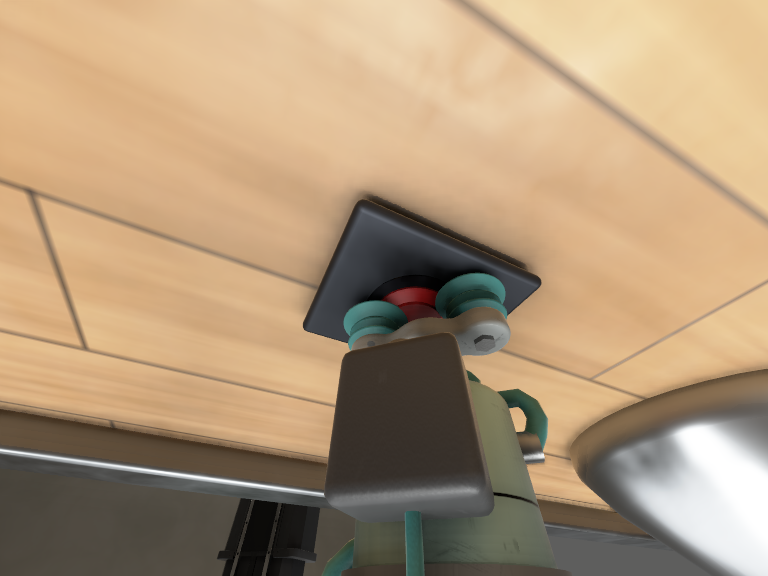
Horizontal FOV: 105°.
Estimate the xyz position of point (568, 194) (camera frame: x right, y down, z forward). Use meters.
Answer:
(0.080, -0.040, 0.128)

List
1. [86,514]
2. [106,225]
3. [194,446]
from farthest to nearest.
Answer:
[86,514] > [194,446] > [106,225]

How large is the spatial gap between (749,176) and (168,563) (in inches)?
146.28

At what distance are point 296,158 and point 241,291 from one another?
8.7 cm

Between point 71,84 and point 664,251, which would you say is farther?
point 664,251

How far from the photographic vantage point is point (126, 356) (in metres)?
0.21

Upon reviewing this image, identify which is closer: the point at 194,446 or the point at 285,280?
the point at 285,280

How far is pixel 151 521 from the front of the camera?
249.3 centimetres

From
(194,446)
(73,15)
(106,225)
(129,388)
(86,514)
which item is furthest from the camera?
(86,514)

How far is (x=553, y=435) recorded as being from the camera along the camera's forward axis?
298mm

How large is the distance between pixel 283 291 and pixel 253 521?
2.944ft

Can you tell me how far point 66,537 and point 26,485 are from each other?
536 mm

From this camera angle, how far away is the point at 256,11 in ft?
0.29

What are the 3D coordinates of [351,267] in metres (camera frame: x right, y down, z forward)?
(-0.015, -0.010, 0.138)

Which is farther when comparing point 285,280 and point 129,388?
point 129,388

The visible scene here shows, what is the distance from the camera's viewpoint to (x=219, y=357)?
0.21 meters

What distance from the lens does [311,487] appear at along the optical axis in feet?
1.10

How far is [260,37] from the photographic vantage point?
0.308 ft

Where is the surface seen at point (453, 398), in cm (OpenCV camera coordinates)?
(1.5, 2.3, 6.2)

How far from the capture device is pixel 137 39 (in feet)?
0.31

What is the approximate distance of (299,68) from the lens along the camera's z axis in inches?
3.91

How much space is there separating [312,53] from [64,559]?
375.8cm

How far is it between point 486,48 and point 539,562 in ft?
0.46
